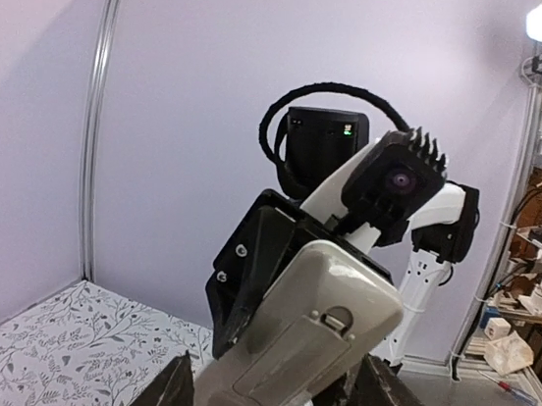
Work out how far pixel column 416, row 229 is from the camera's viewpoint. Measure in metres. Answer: 0.498
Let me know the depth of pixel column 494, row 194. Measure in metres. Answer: 0.613
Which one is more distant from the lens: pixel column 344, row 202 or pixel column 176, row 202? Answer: pixel column 176, row 202
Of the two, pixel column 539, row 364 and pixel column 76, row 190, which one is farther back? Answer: pixel column 539, row 364
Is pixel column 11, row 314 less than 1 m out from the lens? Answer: yes
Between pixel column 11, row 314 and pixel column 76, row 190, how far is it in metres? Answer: 0.367
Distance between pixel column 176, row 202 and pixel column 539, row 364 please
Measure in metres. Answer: 1.799
